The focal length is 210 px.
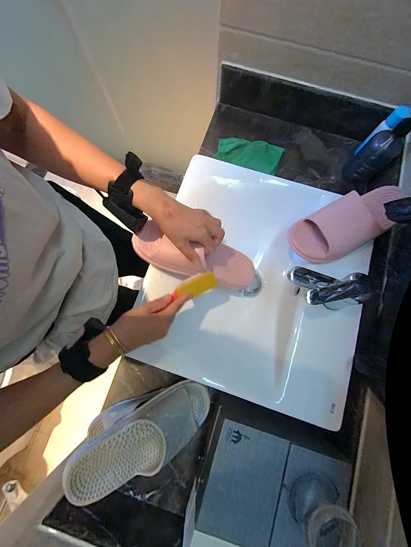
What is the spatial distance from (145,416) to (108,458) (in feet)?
0.295

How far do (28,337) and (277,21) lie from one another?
31.66 inches

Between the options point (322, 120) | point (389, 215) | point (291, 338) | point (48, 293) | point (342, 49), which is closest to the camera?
point (48, 293)

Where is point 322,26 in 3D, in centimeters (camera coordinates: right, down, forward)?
(26.5, -55.7, 47.2)

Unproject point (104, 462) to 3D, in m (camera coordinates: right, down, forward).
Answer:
(-0.178, 0.333, 0.369)

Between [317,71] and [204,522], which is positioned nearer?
[204,522]

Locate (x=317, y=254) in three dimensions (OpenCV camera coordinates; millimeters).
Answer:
(225, -37, 421)

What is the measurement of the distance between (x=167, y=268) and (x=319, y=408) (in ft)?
1.250

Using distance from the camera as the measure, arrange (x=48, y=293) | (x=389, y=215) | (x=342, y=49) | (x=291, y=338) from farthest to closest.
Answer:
(x=342, y=49)
(x=291, y=338)
(x=389, y=215)
(x=48, y=293)

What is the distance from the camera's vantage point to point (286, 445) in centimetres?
36.4

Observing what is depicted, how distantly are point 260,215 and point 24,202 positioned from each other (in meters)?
0.447

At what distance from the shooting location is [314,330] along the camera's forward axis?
0.417m

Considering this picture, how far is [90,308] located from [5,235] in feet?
0.670

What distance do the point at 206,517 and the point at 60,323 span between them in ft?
1.312

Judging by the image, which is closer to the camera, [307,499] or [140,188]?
[140,188]

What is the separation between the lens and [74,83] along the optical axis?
0.935 m

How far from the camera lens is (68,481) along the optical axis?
1.127 ft

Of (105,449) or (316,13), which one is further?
(316,13)

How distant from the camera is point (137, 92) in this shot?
3.074 feet

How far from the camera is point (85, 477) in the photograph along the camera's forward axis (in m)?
0.352

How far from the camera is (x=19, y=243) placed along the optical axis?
20.0cm

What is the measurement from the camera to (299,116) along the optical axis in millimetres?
646

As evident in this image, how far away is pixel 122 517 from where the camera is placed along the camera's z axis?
41.9 centimetres
